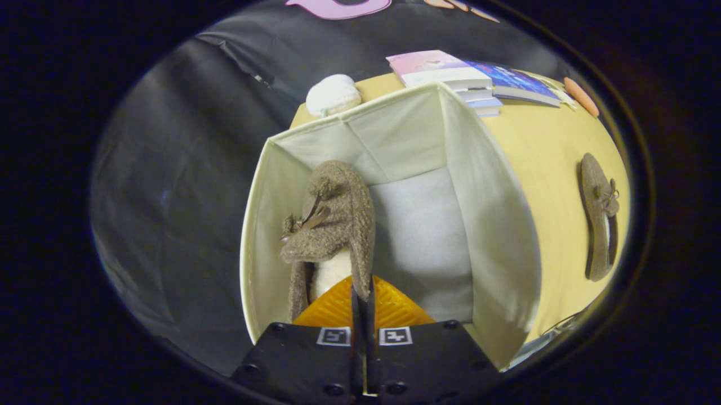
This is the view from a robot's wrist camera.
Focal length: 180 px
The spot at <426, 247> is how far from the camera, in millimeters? Its depth is about 240 mm.
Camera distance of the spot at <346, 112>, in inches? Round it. Roughly 6 in from the viewpoint.
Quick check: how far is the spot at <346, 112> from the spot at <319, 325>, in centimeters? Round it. Around 18 cm.
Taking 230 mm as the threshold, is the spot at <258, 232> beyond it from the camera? no
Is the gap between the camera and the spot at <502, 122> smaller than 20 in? yes
